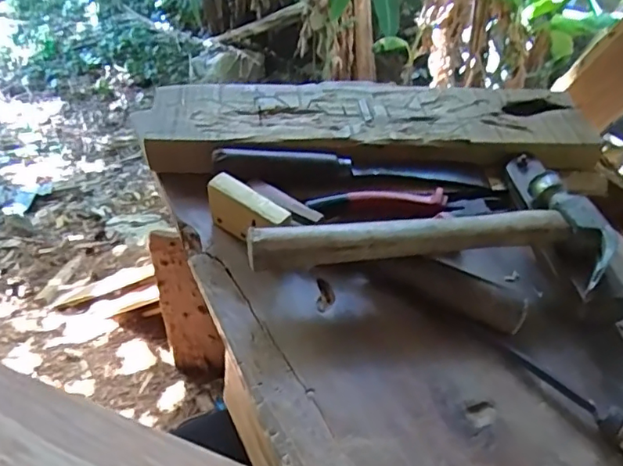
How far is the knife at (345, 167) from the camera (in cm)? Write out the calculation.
Edges: (212, 162), (484, 176)
Physical span across the line of sight ≈ 25.9 cm
Span in the image = sqrt((484 - 212)^2 + (176 - 162)^2) = 272 px
Focal length ≈ 550 px
Depth = focal length * physical span / span in the image = 550 * 25.9 / 272 = 52.4 cm
